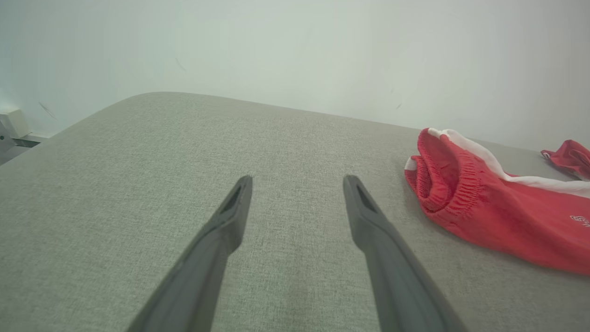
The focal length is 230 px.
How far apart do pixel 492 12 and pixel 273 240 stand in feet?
2.369

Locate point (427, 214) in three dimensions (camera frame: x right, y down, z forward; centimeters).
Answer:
(13.7, 5.0, 22.7)

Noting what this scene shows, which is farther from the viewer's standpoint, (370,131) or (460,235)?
(370,131)

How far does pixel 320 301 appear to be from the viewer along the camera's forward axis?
0.161m

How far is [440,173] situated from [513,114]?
64.2cm

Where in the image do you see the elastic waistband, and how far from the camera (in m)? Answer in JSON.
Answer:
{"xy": [444, 180], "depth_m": 0.225}

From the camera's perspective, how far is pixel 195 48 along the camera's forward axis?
0.575 metres

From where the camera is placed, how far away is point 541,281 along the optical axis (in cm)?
19.4

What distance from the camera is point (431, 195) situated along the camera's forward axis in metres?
0.217

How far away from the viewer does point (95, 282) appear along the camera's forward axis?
0.150 metres

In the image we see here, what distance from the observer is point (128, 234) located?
0.181m

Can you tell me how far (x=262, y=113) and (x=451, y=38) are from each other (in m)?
0.513

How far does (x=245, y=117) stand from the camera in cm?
37.8

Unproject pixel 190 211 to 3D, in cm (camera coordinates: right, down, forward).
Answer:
(-9.7, 4.2, 20.5)

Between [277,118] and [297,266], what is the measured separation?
27.1cm

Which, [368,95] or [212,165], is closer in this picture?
[212,165]

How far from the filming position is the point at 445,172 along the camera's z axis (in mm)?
230

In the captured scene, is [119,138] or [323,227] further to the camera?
[119,138]
